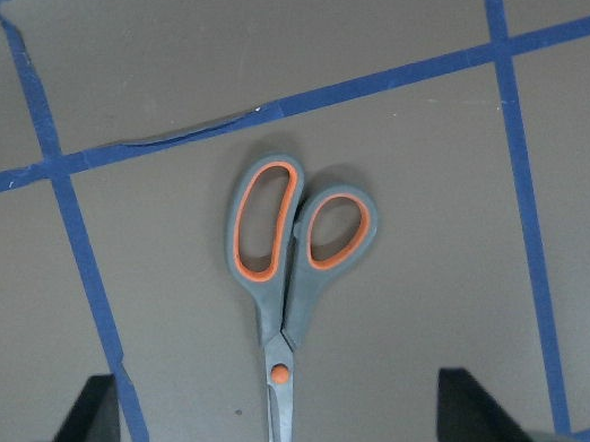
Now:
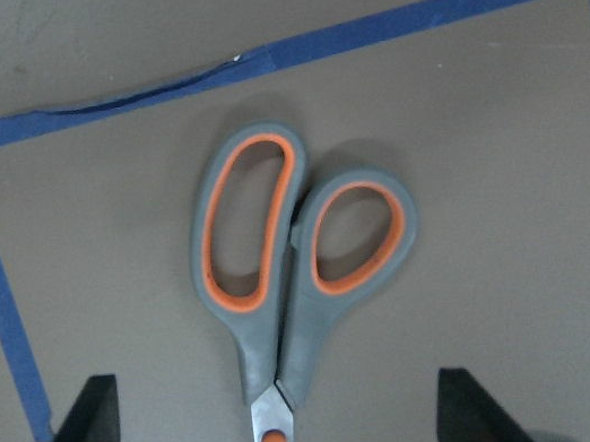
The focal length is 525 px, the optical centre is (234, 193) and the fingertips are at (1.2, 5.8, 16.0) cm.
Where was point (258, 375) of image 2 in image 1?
[270, 325]
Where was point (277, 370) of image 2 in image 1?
[283, 322]
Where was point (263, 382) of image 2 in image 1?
[273, 330]
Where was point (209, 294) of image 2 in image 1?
[237, 270]
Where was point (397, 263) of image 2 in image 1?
[364, 249]
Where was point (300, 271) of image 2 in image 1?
[299, 254]
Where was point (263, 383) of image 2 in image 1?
[273, 331]
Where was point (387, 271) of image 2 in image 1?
[358, 254]
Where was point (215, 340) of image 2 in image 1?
[240, 302]
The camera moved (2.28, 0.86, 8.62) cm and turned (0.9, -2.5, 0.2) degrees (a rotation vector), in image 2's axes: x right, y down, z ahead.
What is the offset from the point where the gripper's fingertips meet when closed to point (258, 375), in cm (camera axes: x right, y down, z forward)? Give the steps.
Same point in image 1: (270, 325)
Lens distortion: small
With the camera's turn undone = (270, 325) rotated by (-0.9, 2.5, -0.2) degrees = (294, 334)
Shift in y = 334 - 375 = -41 px
Pixels from centre = 334 - 193 = 141 px
Depth = (focal length × move down - pixels from centre × move ahead) / shift = (525 × 0.86 - 141 × 8.62) / (-41) = (451.5 - 1215.42) / (-41) = -763.92 / (-41) = 18.6 cm
Right of the camera = (x - centre x) × depth / focal length = (258 - 234) × 18.6 / 525 = 0.9 cm
Down from the camera = (y - centre y) × depth / focal length = (375 - 193) × 18.6 / 525 = 6.4 cm
From the fingertips = (right, down, depth) - fingertips = (0.9, 6.4, 18.6) - (1.2, 5.8, 16.0) = (-0.3, 0.6, 2.6) cm
If I closed now, would that point be between the fingertips? no
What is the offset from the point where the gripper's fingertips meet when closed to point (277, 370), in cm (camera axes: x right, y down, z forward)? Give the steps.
Same point in image 1: (283, 322)
Lens distortion: small
With the camera's turn undone = (283, 322) rotated by (-0.9, 2.5, -0.2) degrees = (307, 331)
Shift in y = 331 - 370 = -39 px
Pixels from centre = 331 - 193 = 138 px
Depth = (focal length × move down - pixels from centre × move ahead) / shift = (525 × 0.86 - 138 × 8.62) / (-39) = (451.5 - 1189.56) / (-39) = -738.06 / (-39) = 18.9 cm
Right of the camera = (x - centre x) × depth / focal length = (277 - 234) × 18.9 / 525 = 1.5 cm
Down from the camera = (y - centre y) × depth / focal length = (370 - 193) × 18.9 / 525 = 6.4 cm
From the fingertips = (right, down, depth) - fingertips = (1.5, 6.4, 18.9) - (1.2, 5.8, 16.0) = (0.3, 0.6, 2.9) cm
If I closed now, would that point be between the fingertips? no
